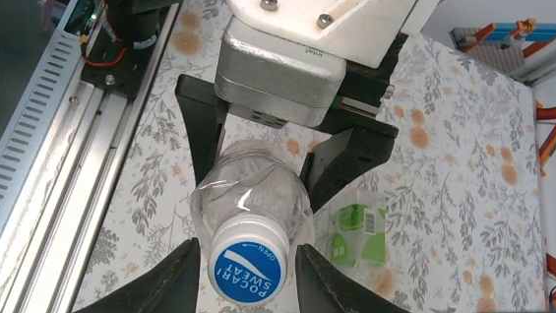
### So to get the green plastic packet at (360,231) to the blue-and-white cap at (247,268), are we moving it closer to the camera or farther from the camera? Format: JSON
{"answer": "closer"}

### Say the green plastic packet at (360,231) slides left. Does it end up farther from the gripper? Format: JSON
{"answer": false}

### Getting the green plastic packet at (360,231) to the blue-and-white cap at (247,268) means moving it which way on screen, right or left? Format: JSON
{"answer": "left"}

